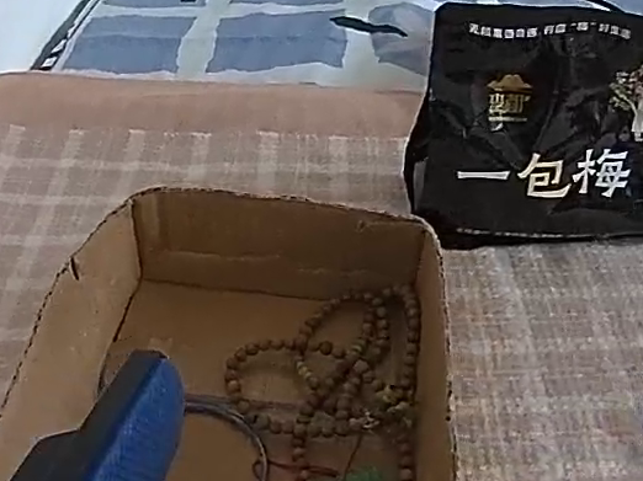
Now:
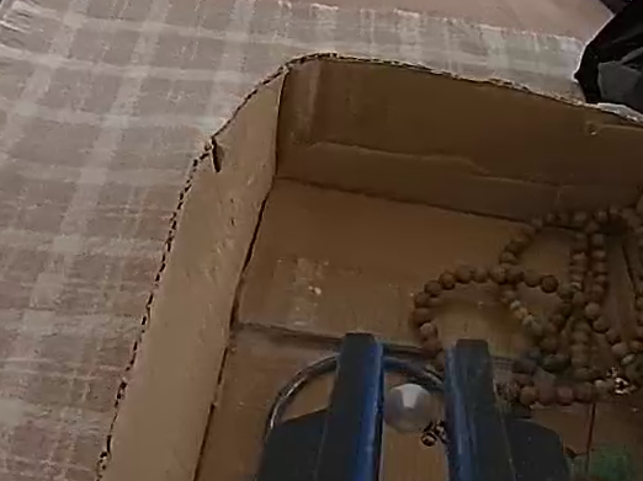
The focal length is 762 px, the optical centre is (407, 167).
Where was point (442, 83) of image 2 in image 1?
[244, 202]
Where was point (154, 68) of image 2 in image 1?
[65, 196]
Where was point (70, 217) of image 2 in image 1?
out of view
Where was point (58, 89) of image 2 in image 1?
out of view
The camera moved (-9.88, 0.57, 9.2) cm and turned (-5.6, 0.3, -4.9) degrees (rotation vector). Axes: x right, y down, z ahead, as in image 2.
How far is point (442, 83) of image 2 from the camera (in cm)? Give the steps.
Same point in image 1: (244, 202)
Lens distortion: small
Corrected for the turn = (244, 202) rotated by (5.6, -0.3, 4.9) degrees = (240, 113)
Disparity in x = 240 − 442 = -202 px
Pixels from centre = 240 − 407 = -167 px
Depth = (focal length × move right − pixels from centre × move ahead) ÷ disparity = (762 × (-9.88) − (-167) × 9.2) ÷ (-202) = (-7528.56 − (-1536.4)) ÷ (-202) = -5992.16 ÷ (-202) = 29.7 cm
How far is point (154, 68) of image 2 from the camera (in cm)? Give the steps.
Same point in image 1: (65, 196)
Lens distortion: too large to triangulate
Depth ≈ 37.3 cm
